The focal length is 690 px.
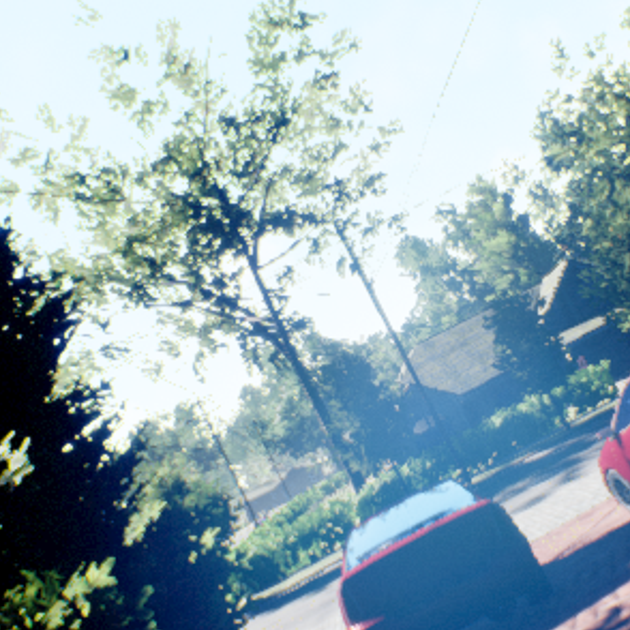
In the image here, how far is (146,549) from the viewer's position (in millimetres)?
12739

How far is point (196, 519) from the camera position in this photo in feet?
41.4

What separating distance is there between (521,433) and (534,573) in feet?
81.0

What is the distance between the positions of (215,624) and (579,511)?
7.74 m

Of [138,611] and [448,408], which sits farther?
[448,408]

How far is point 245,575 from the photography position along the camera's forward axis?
2861 cm

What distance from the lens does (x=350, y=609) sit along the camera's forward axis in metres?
6.06

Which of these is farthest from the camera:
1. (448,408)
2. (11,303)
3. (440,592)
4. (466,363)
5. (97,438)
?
(466,363)

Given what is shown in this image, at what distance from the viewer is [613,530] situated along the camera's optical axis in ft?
27.1

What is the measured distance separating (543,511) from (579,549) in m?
7.57

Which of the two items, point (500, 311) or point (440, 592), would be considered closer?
point (440, 592)

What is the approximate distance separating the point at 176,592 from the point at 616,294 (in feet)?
43.6

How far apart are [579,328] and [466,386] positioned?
748 cm

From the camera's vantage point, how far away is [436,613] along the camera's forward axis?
228 inches

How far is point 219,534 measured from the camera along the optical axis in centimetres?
2642

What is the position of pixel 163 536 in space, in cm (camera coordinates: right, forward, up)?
(-265, 1285, -405)

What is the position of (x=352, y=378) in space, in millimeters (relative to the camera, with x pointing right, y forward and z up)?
(1549, 26121, -2459)

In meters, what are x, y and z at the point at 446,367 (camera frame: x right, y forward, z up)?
(8.46, 42.45, -3.39)

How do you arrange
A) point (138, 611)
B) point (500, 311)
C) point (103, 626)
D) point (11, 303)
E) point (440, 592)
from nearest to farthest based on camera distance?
point (440, 592)
point (103, 626)
point (138, 611)
point (11, 303)
point (500, 311)

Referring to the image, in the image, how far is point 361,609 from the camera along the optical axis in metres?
6.02

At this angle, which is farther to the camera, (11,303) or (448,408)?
(448,408)

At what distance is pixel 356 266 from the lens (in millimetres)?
28450

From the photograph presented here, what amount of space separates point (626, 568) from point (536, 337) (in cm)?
2152
